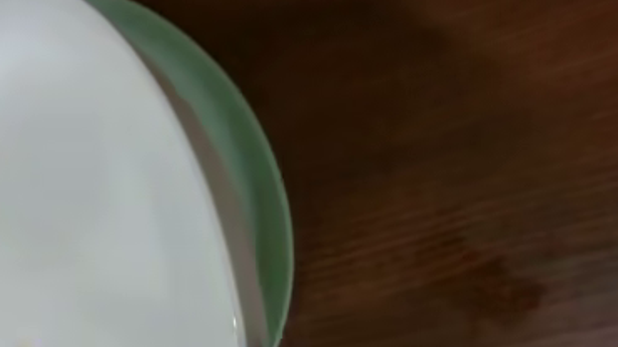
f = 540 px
distance from camera to the white plate at 22,219, in inches?
about 4.5in
Find the distance between the surface at 483,7 and the camera. I need it in inches.
about 7.7in
What's the spatial distance between the white plate at 22,219 and the surface at 284,104, in inches?
about 4.2in
The surface at 65,191 or the surface at 552,219, which one's closer?
the surface at 65,191
distance camera the surface at 319,199
I need it in inches.
about 7.9in
Report the depth value at the surface at 284,104. I need it in inches.
about 7.9in
From this vantage point, how far off is the surface at 428,169, in inches?
about 7.9in
Can you tell if the surface at 373,74 is more than 3.1in away from the camera? Return a boolean.
true
